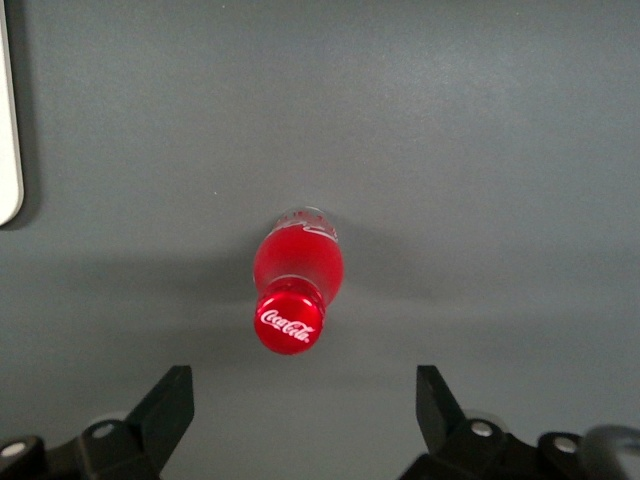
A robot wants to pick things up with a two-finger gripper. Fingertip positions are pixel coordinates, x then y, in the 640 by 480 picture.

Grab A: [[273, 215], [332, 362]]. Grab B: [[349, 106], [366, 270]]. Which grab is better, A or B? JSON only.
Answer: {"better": "A", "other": "misses"}

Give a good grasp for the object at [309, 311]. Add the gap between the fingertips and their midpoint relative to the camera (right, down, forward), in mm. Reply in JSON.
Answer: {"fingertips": [[238, 275], [349, 290]], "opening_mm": 49, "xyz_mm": [-13, 19, 170]}

